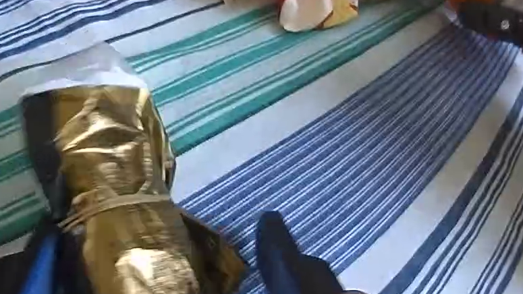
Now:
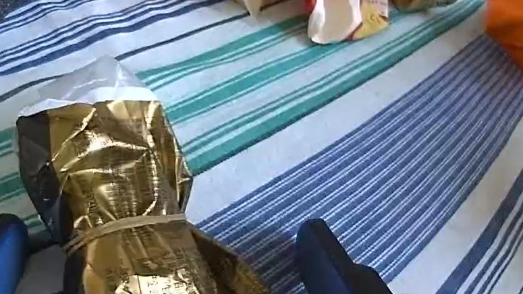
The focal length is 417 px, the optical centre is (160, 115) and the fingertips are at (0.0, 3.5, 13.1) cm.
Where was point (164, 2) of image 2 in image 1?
out of view
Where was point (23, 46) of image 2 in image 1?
[6, 34]
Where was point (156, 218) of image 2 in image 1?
[149, 196]
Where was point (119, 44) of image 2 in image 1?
[98, 31]
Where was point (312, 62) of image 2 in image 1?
[284, 49]
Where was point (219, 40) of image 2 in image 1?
[195, 28]
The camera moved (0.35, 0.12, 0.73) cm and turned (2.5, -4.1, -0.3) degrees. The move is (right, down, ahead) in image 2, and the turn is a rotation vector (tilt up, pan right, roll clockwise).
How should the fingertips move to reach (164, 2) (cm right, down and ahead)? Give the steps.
Same point in image 1: out of view, so can't triangulate
Depth by eye ≈ 18.3 cm
Right of the camera = (x − centre x) × depth ÷ focal length = (164 − 160) × 18.3 ÷ 417 = 0.2 cm
Down from the camera = (y − centre y) × depth ÷ focal length = (2 − 115) × 18.3 ÷ 417 = -5.0 cm
From the fingertips = (right, down, depth) − fingertips = (0.2, -5.0, 18.3) − (0.0, 3.5, 13.1) = (0.2, -8.5, 5.2) cm
Would the fingertips close on that exact spot? no
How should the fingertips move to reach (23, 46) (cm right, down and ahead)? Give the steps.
Same point in image 1: (6, 34)
Lens distortion: too large to triangulate
Depth by eye ≈ 16.3 cm
Right of the camera ≈ -5.6 cm
Down from the camera ≈ -2.8 cm
From the fingertips = (right, down, depth) − fingertips = (-5.6, -2.8, 16.3) − (0.0, 3.5, 13.1) = (-5.6, -6.3, 3.2) cm
Would the fingertips close on that exact spot? no
